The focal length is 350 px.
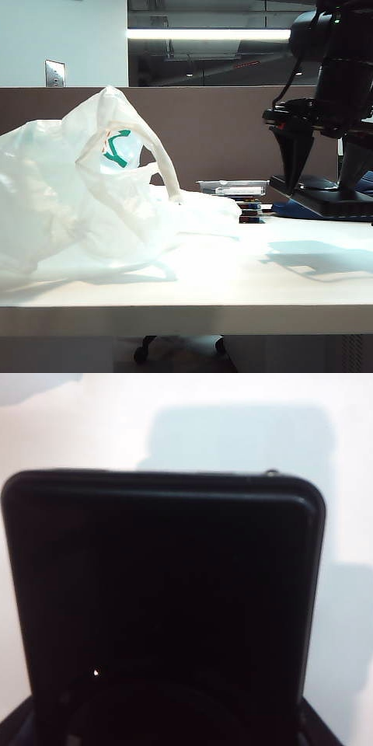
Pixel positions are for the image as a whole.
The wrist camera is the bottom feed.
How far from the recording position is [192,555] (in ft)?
0.24

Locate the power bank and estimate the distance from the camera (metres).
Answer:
(164,591), 0.075 metres

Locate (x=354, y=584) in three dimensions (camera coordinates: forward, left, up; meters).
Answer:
(0.166, -0.080, -0.012)

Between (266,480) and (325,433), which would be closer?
(266,480)

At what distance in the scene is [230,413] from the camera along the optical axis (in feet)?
0.53

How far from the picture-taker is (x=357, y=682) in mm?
172

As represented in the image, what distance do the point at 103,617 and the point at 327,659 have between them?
0.13 m

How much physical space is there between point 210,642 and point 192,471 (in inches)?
4.30

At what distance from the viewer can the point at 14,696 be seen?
193 mm

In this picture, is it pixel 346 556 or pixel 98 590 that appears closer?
pixel 98 590

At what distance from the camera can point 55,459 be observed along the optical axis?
174 millimetres

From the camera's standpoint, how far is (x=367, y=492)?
160 millimetres

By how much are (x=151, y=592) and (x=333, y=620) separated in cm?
12.5

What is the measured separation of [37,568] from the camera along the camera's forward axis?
0.255 feet

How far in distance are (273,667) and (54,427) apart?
15.3 centimetres

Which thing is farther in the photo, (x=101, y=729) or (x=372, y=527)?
(x=372, y=527)

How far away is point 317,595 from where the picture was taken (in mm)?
169

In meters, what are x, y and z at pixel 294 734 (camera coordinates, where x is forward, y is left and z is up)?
(0.082, -0.025, -0.041)
